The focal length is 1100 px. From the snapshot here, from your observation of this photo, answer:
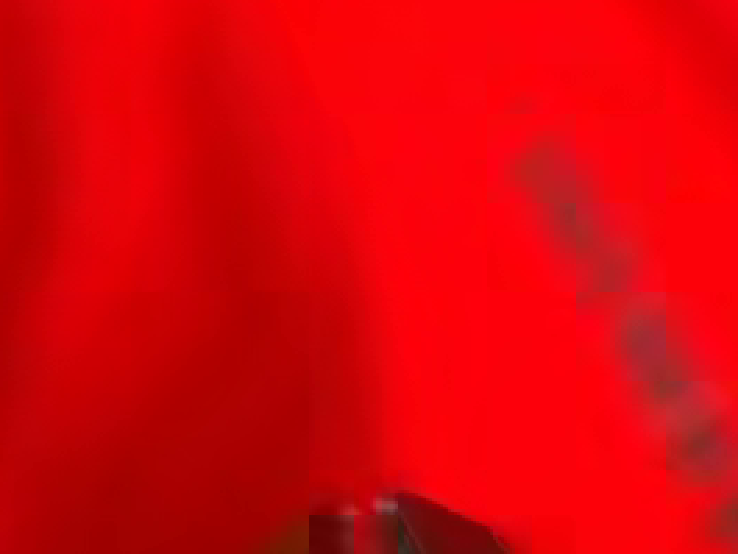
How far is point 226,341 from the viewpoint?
130 mm

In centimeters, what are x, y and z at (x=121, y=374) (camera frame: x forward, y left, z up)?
(13.0, 3.0, -1.2)

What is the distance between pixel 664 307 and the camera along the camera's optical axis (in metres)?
0.137

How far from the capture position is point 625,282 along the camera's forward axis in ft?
0.454

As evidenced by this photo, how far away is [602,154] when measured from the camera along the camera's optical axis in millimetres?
147

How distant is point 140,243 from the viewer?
139 millimetres

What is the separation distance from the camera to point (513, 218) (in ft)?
0.461

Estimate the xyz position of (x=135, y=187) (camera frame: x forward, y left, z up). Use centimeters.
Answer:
(14.2, 3.0, 1.1)

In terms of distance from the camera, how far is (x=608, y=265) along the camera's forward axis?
139mm

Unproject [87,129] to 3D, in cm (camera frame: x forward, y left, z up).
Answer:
(14.6, 3.7, 1.9)

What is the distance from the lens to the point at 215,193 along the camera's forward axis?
14.0 cm

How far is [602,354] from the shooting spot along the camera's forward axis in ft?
0.438
